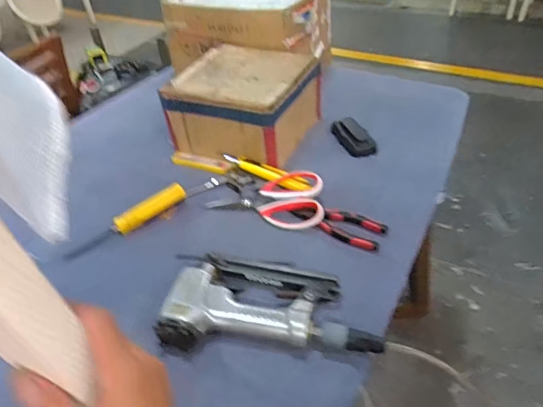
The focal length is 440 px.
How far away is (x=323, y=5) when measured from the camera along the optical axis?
0.949 metres

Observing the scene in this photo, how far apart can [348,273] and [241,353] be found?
18.1cm

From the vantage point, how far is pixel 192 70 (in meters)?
0.791

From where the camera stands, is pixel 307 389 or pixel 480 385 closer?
pixel 307 389

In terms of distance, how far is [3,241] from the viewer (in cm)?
23.1

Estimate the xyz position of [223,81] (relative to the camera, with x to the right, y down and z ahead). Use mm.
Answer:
(-84, -214, 763)

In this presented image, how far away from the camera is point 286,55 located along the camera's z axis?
856 mm

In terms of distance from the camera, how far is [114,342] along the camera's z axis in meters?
0.291

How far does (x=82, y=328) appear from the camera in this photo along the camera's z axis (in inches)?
11.14

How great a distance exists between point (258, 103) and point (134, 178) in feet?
0.858

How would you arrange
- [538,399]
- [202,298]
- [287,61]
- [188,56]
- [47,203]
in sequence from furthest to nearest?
[538,399], [188,56], [287,61], [202,298], [47,203]

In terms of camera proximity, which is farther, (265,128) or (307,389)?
(265,128)

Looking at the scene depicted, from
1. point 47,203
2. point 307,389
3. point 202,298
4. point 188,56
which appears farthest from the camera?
point 188,56

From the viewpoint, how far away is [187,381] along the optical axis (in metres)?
0.472

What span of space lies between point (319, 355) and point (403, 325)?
98.7 centimetres

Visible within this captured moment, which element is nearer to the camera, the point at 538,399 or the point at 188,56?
the point at 188,56

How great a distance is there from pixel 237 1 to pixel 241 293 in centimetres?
76.0

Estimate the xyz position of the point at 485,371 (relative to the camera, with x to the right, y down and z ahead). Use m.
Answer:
(0.632, 0.498, 1.288)

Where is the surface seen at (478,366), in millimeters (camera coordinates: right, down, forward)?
(618, 487, 1298)

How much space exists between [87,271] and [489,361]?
3.898 feet

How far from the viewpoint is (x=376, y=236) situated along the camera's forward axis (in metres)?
0.625

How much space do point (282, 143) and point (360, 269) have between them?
32.3cm

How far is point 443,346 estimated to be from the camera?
4.405 ft
